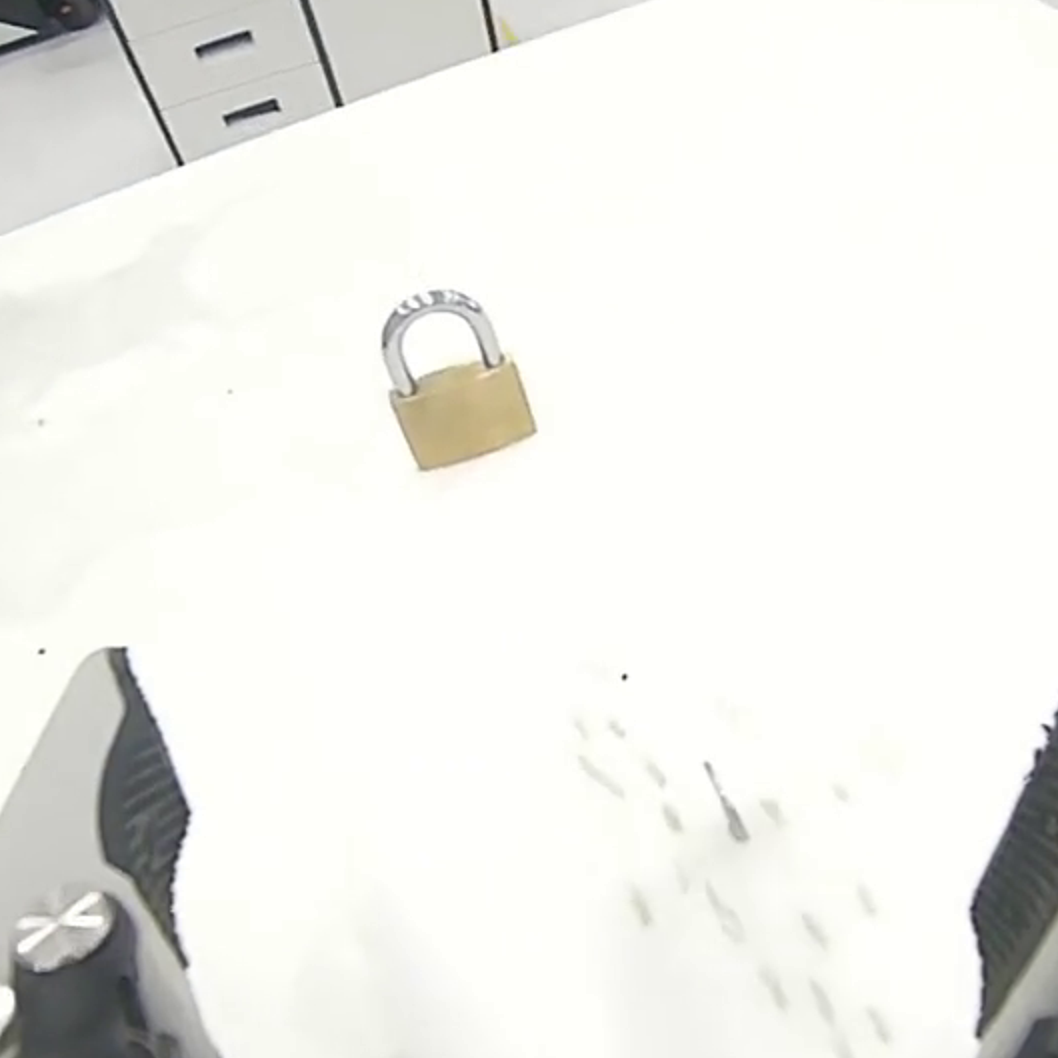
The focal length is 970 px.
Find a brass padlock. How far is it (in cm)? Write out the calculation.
Pixel: (463, 413)
Edge pixels: (391, 394), (505, 356)
Apparent size = √((505 − 391)² + (394 − 356)²) = 120 px
Physical size ≈ 3.9 cm
Depth = focal length × physical size / apparent size = 970 × 3.9 / 120 = 31.5 cm
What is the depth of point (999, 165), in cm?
36.1
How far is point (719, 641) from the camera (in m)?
0.257
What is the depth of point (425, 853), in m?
0.238
